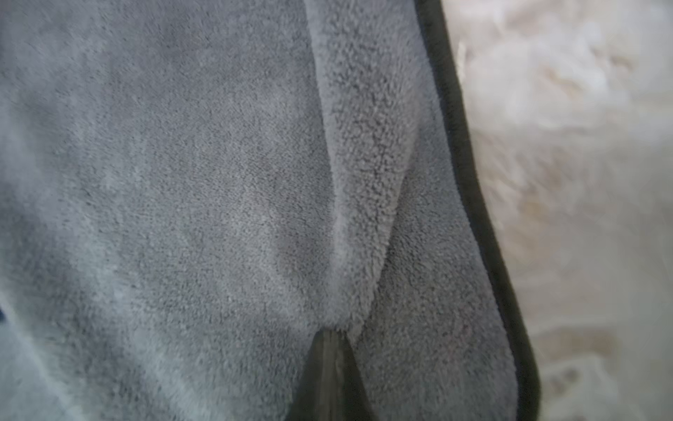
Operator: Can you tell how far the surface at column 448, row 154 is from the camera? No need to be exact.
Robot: 10 cm
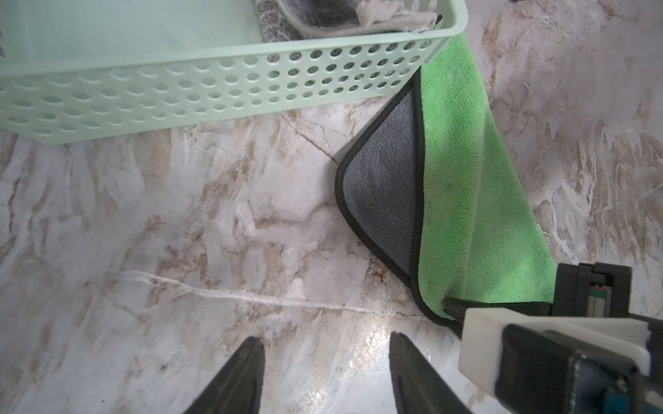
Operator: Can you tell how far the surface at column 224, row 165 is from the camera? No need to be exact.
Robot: 20 cm
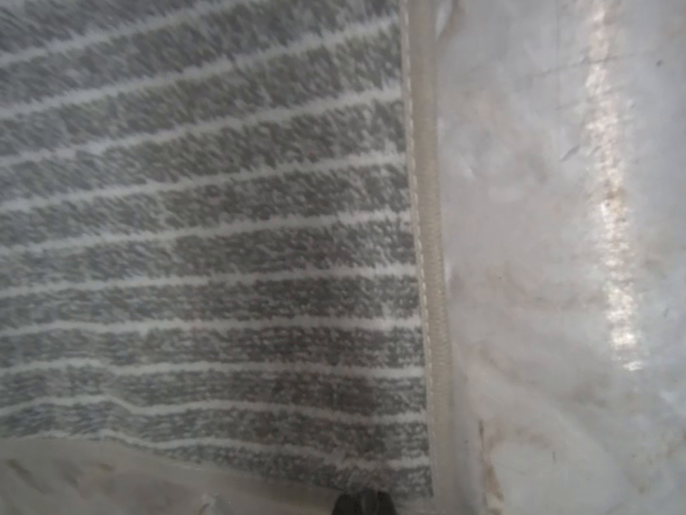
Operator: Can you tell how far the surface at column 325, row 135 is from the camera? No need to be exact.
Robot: 10 cm
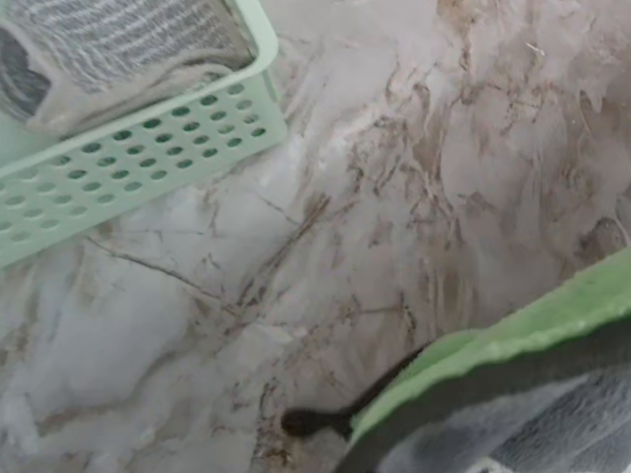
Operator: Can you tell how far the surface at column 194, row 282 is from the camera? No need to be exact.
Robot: 39 cm
